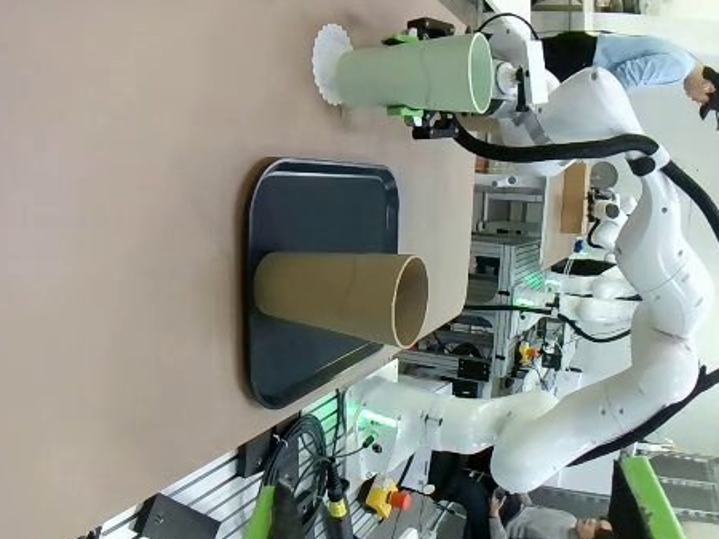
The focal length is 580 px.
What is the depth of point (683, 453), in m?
4.838
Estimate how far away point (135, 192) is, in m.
0.403
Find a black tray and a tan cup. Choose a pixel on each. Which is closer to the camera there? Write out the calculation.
Black tray: at (309, 205), depth ≈ 63.1 cm
Tan cup: at (361, 296), depth ≈ 50.1 cm
Comparison: 50.1 < 63.1
Answer: tan cup
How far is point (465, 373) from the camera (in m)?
2.730
